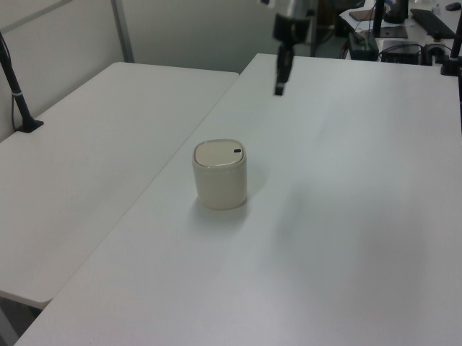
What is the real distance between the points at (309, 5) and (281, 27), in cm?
7.0
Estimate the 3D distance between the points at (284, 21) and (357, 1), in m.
0.173
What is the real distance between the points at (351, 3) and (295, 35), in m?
0.160
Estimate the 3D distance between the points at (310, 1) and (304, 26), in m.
0.053
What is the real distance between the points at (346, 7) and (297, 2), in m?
0.117
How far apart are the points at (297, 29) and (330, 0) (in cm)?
13.1
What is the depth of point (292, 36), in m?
0.914
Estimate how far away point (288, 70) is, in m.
0.934
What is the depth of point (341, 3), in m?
0.778
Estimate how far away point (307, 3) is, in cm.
87.1
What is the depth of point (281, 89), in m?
0.998
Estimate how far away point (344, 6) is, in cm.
78.7
